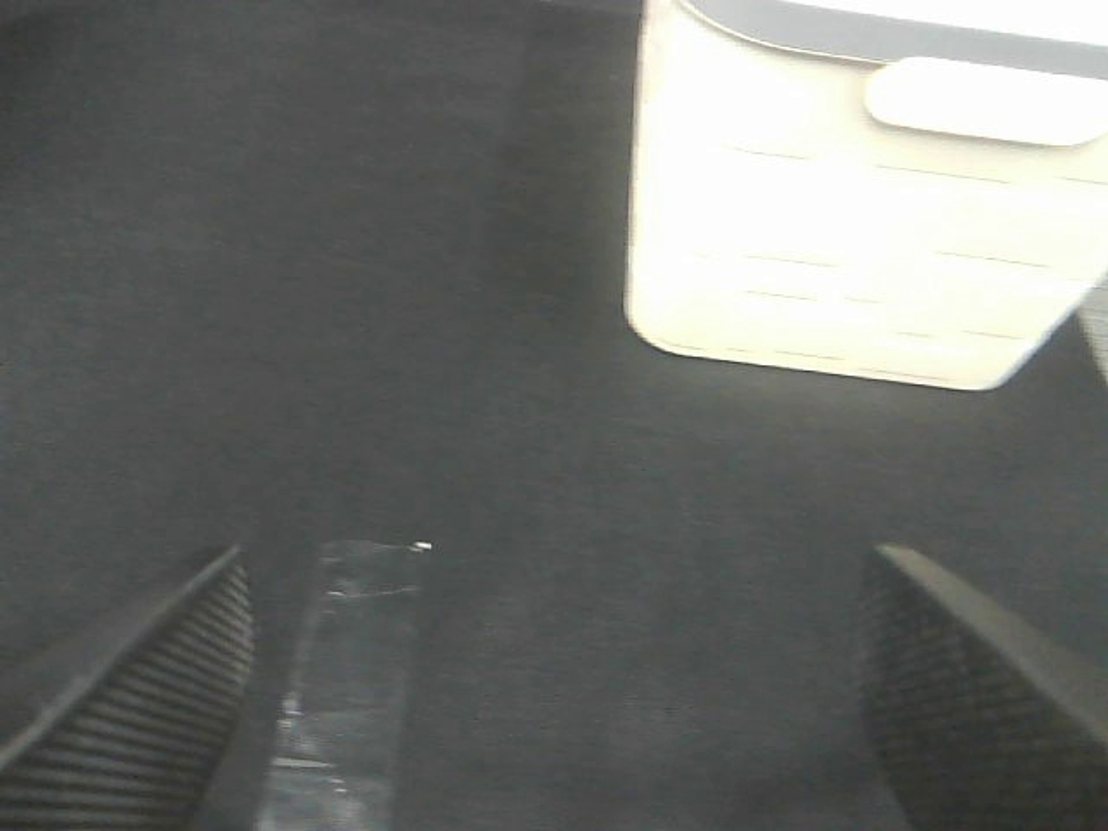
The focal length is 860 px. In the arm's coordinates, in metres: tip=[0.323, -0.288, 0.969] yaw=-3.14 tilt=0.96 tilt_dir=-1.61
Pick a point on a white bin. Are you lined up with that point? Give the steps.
White bin: pixel (850, 225)
Going straight down, the gripper lands: below the image
Offset right in the image ≈ 0.143 m
Offset up in the image ≈ 0.228 m
Image right, in the arm's axes = (cos(yaw), sin(yaw)) = (cos(-3.14), sin(-3.14)) = (-1.000, -0.002)
Image up, in the arm's axes = (-sin(yaw), cos(yaw)) = (0.002, -1.000)
Move = offset right * image right + offset up * image up = 0.143 * (-1.000, -0.002) + 0.228 * (0.002, -1.000) = (-0.143, -0.228) m
Goal = tip + move = (0.323, -0.288) + (-0.143, -0.228) = (0.180, -0.516) m
Distance to move = sqrt((-0.143)^2 + (-0.228)^2) = 0.269 m
Lined up (within 0.02 m)? 0.269 >= 0.02, so no
